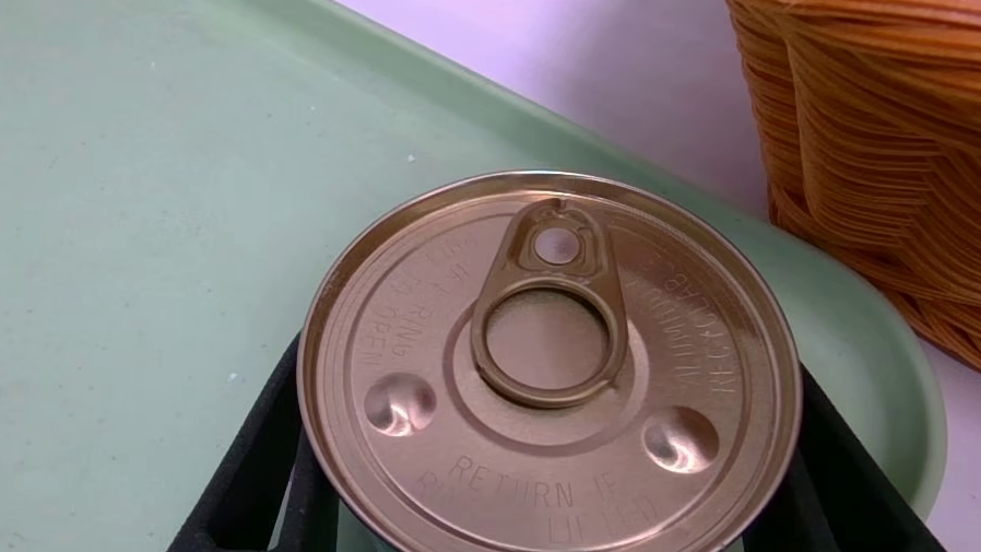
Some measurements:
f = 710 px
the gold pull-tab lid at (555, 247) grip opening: 2cm
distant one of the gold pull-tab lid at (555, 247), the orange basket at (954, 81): The gold pull-tab lid
